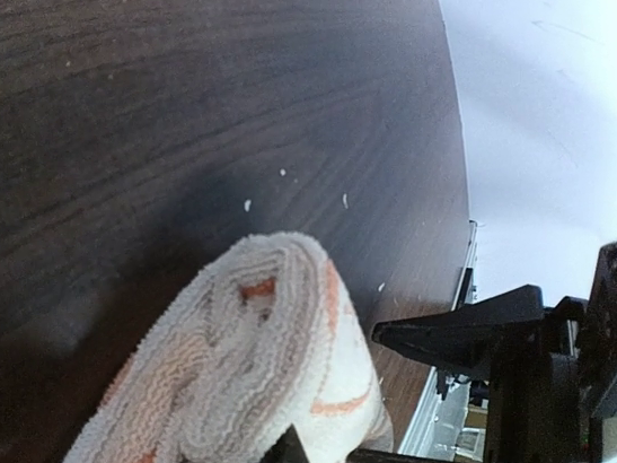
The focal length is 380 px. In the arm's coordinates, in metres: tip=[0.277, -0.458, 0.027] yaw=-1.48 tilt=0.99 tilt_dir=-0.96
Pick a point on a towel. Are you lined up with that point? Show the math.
Towel: at (257, 350)
Going straight down, the gripper lands at: (215, 418)
Error right in the image ≈ -0.016 m (measured in the arm's xy plane; from this camera angle, the point appears right of the landing spot)
Error up in the image ≈ 0.032 m
Image right, in the arm's axes = (cos(yaw), sin(yaw)) = (cos(-1.48), sin(-1.48)) = (0.091, -0.996)
Image up, in the arm's axes = (-sin(yaw), cos(yaw)) = (0.996, 0.091)
Move = error right × image right + error up × image up = -0.016 × (0.091, -0.996) + 0.032 × (0.996, 0.091) = (0.030, 0.019) m
Goal = tip + move = (0.277, -0.458) + (0.030, 0.019) = (0.307, -0.439) m
Distance to move = √(0.030² + 0.019²) = 0.036 m
Lined up (within 0.02 m)? 0.036 ≥ 0.02, so no
